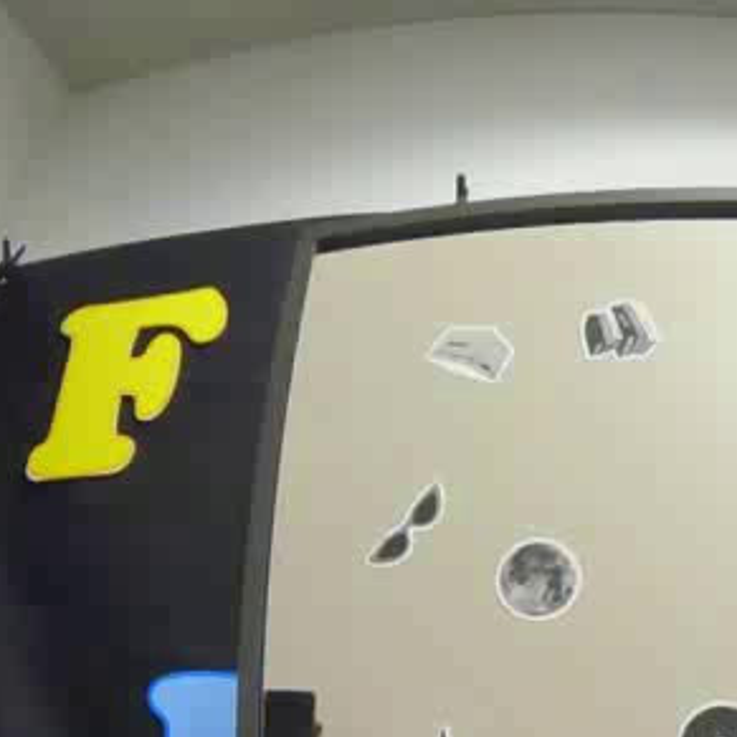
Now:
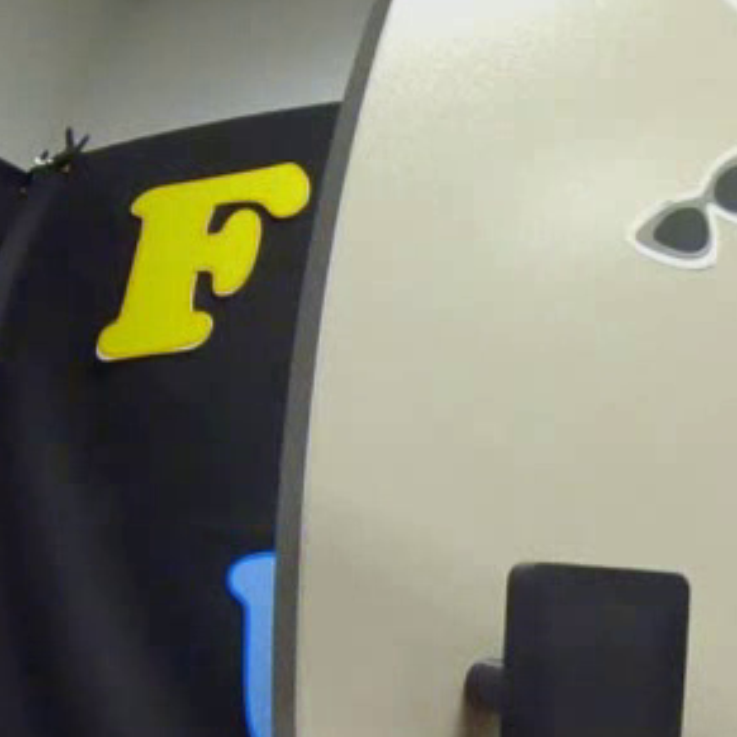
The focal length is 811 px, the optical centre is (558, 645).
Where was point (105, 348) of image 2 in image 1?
[33, 468]
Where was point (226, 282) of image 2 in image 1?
[148, 407]
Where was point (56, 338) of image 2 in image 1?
out of view
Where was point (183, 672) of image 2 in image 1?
out of view
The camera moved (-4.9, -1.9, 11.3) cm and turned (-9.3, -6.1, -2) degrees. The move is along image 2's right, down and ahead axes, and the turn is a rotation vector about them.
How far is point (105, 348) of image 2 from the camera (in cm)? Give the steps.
Same point in image 1: (33, 468)
Lens distortion: too large to triangulate
Estimated depth ≈ 84.1 cm
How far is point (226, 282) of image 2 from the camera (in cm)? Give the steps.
Same point in image 1: (148, 407)
Lens distortion: too large to triangulate
Estimated depth ≈ 81.3 cm
